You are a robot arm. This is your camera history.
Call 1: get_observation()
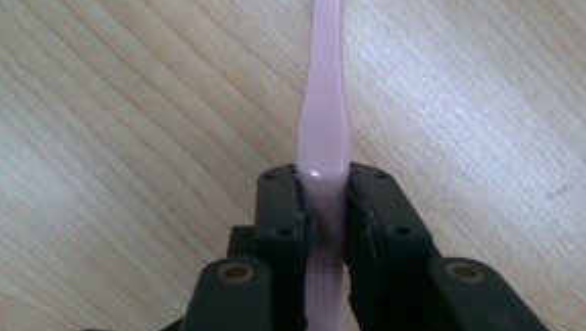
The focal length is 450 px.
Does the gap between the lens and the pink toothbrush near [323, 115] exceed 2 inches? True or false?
True.

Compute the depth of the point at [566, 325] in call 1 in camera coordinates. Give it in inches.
5.8 inches.

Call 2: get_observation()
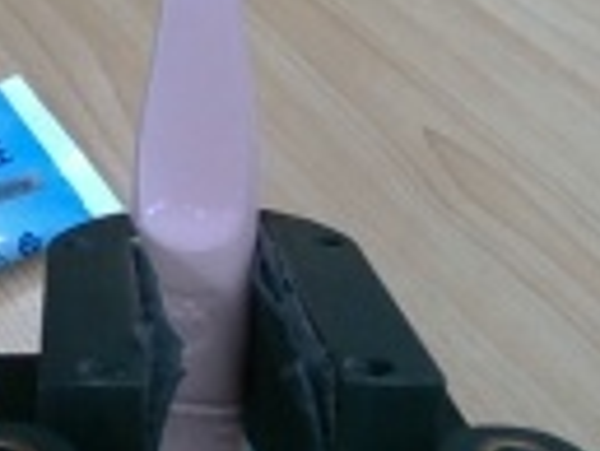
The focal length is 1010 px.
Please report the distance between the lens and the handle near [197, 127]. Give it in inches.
3.7 inches.

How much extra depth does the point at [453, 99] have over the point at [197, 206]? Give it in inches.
8.3 inches.

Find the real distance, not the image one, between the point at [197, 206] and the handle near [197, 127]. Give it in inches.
0.3 inches.

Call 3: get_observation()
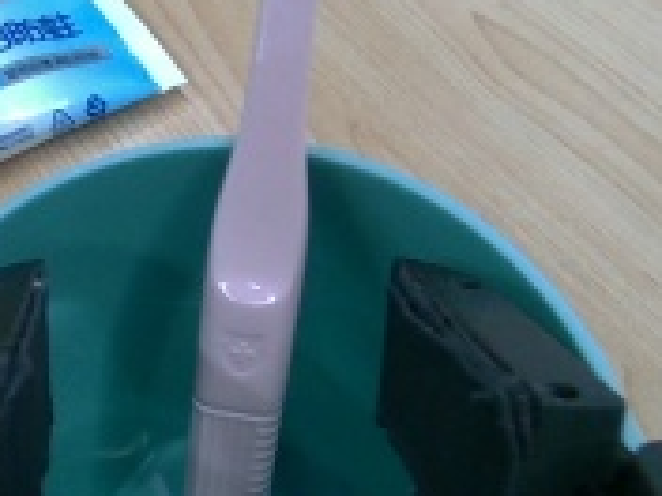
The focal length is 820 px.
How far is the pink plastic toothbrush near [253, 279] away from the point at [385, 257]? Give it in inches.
0.6 inches.

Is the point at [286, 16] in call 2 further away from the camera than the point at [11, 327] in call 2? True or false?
True.

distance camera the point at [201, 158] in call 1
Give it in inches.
6.0 inches.

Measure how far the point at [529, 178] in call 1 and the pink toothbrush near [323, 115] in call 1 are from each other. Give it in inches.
3.4 inches.

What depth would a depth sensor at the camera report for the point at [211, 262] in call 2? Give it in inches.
3.8 inches.

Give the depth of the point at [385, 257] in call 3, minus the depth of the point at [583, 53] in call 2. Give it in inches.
-8.6 inches.

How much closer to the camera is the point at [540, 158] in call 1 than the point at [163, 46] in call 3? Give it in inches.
4.0 inches.

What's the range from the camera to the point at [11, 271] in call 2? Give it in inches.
10.5 inches.

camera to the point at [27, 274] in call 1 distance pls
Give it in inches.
6.3 inches.

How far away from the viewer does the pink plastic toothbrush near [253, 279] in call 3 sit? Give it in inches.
4.0 inches.

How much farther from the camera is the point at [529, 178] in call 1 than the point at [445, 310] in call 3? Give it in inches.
2.2 inches.

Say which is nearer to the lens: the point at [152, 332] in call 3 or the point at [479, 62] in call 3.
The point at [152, 332] in call 3.

